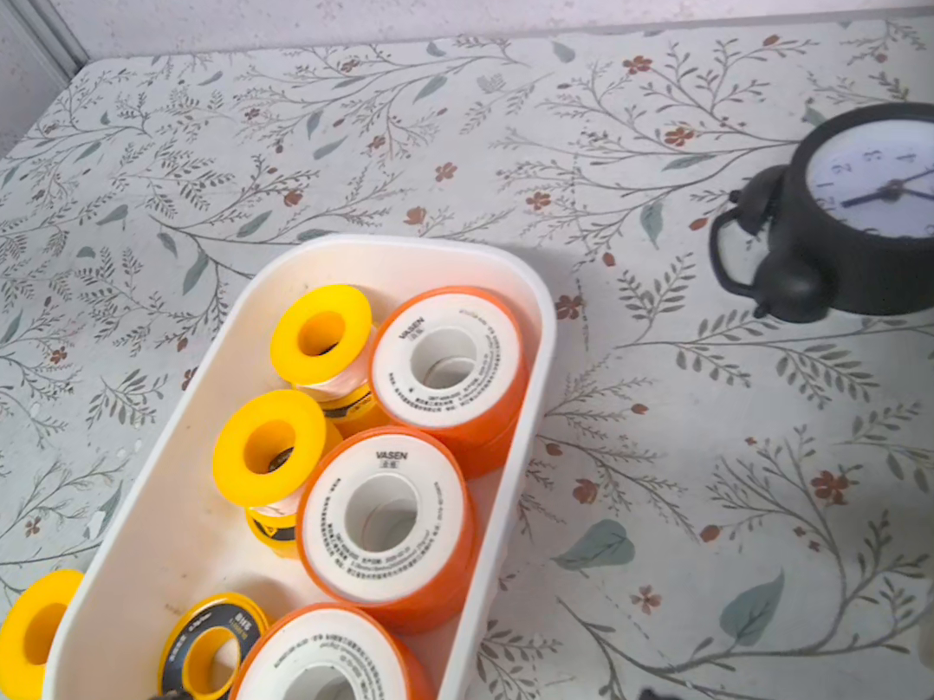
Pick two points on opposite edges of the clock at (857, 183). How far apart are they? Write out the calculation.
True size ≈ 9.2 cm
Edge pixels: (852, 111), (868, 314)
Size in pixels = √((868 − 852)² + (314 − 111)²) = 204 px
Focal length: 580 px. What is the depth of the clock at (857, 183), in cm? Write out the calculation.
Depth = focal length × true size / size in pixels = 580 × 9.2 / 204 = 26.2 cm
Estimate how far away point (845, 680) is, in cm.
20.9
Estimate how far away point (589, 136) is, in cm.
37.9
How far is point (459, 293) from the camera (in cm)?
27.7
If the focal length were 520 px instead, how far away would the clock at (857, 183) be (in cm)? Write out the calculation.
Depth = focal length × true size / size in pixels = 520 × 9.2 / 204 = 23.5 cm
